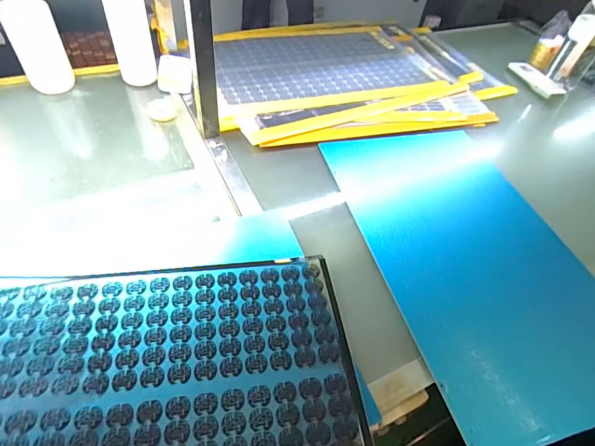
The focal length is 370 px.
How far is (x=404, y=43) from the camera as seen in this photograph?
36.45 inches

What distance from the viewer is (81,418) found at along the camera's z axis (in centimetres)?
35.1

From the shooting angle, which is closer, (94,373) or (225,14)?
(94,373)

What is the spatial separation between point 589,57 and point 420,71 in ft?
1.10

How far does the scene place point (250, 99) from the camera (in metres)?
0.71

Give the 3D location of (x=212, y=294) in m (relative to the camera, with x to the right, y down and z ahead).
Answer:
(-0.104, 0.087, 0.455)

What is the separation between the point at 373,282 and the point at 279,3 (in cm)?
130.0

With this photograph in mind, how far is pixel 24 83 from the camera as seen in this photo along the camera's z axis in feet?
2.17

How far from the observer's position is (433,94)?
78.7 cm

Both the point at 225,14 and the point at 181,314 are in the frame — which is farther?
the point at 225,14

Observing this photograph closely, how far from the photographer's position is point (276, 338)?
1.405ft

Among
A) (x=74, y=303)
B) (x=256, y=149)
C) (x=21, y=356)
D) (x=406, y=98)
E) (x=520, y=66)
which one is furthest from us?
(x=520, y=66)

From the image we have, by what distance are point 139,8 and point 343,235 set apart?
20.64 inches

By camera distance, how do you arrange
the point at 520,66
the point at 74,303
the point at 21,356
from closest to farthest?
the point at 21,356, the point at 74,303, the point at 520,66

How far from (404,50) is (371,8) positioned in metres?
1.20

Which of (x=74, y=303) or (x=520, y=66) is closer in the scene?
(x=74, y=303)

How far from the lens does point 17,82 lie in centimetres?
65.3

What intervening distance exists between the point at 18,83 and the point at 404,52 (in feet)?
2.63

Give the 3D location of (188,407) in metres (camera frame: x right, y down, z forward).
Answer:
(-0.109, 0.185, 0.374)

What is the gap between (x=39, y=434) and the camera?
0.33 m

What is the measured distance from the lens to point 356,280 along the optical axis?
491 mm

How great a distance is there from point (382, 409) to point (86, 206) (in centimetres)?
46.6

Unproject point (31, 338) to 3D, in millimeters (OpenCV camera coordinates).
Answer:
(-280, 121, 392)
